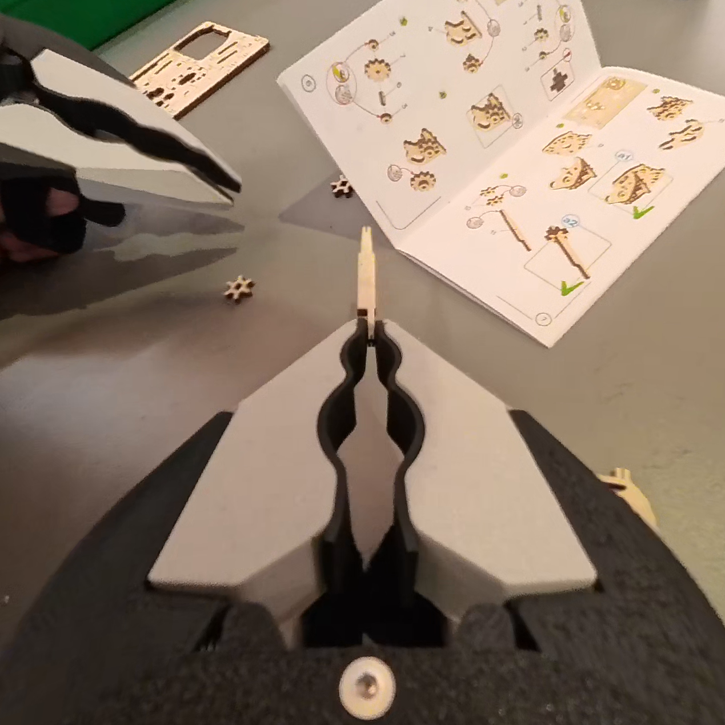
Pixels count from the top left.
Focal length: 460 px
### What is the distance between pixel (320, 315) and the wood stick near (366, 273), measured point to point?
6.3 centimetres

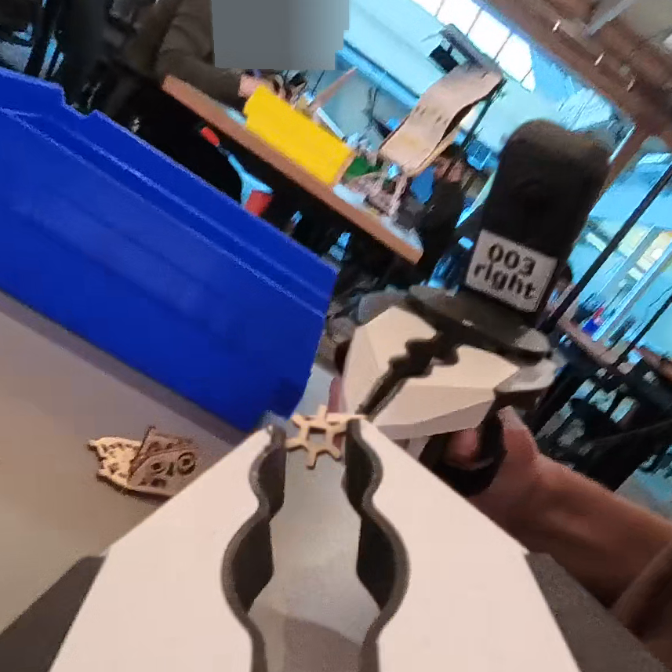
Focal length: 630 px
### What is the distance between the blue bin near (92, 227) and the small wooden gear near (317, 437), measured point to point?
30.9 centimetres

